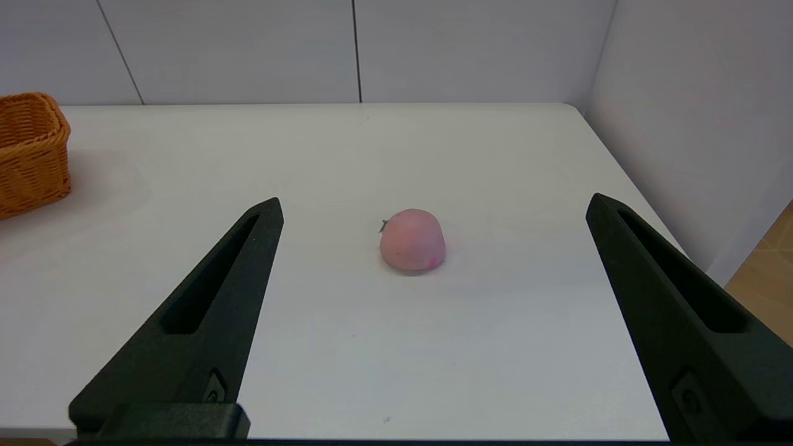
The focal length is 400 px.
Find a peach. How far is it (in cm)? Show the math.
Position in the image: (411, 239)
Endpoints: (402, 210), (420, 273)
Size in the image = √((420 - 402)² + (273 - 210)²) = 66 px
True size ≈ 5.9 cm
Distance = focal length × true size / size in the image = 400 × 5.9 / 66 = 35.8 cm
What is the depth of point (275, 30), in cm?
62.0
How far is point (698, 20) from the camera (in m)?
0.425
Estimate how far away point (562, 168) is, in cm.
51.1
